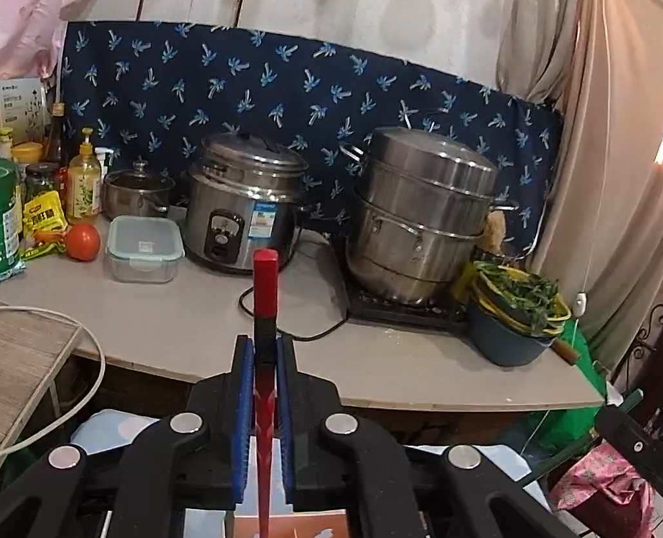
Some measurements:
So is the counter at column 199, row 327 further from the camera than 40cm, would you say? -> yes
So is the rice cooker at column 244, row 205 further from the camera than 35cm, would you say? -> yes
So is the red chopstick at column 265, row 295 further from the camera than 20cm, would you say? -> no
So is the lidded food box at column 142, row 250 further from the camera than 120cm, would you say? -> no
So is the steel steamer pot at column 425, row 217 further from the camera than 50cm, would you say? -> yes
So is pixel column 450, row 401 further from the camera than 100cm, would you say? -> no
